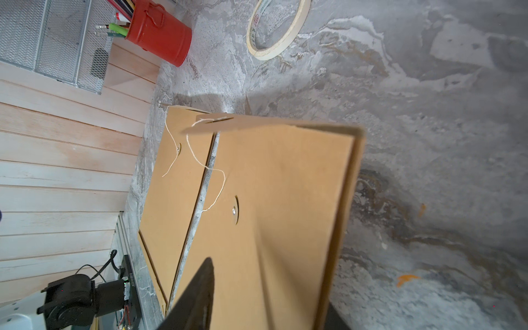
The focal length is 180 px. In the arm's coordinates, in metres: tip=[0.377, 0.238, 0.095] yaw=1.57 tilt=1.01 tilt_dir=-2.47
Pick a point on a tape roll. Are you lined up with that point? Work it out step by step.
Tape roll: pixel (264, 54)
Where the gripper would land if lowered vertically: (323, 249)
Offset right in the image ≈ -0.050 m
Offset up in the image ≈ 0.203 m
Image right, in the arm's axes = (cos(yaw), sin(yaw)) = (cos(1.57), sin(1.57)) = (0.001, 1.000)
Image up, in the arm's axes = (-sin(yaw), cos(yaw)) = (-1.000, 0.001)
Move = offset right × image right + offset up × image up = -0.050 × (0.001, 1.000) + 0.203 × (-1.000, 0.001) = (-0.203, -0.050) m
Goal = tip + move = (0.377, 0.238) + (-0.203, -0.050) = (0.174, 0.188) m
Length of the move = √((-0.203)² + (-0.050)²) = 0.209 m
Lined up (within 0.02 m)? 0.209 ≥ 0.02, so no
